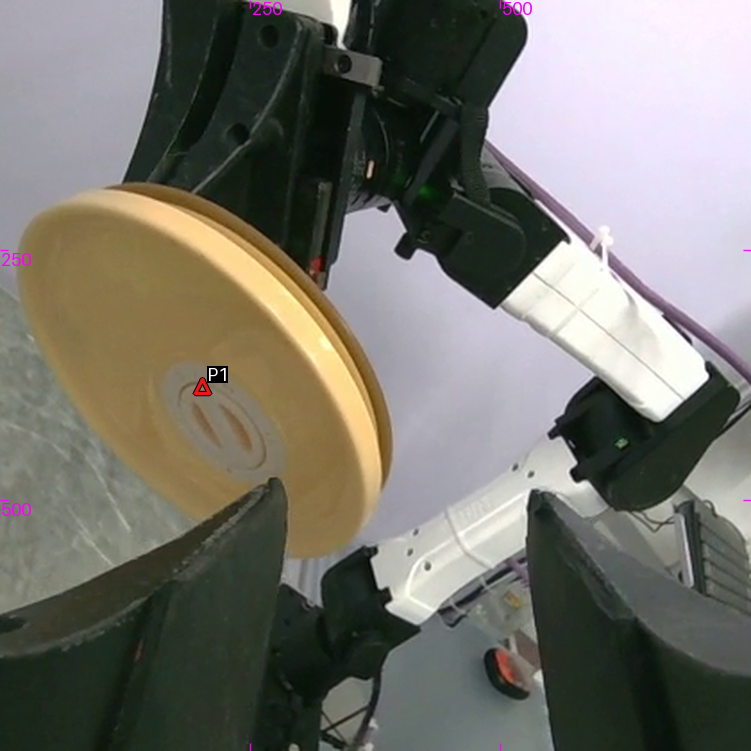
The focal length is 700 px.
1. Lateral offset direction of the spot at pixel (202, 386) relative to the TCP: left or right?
Left.
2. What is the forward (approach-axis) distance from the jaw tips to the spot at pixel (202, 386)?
Approximately 42 millimeters.
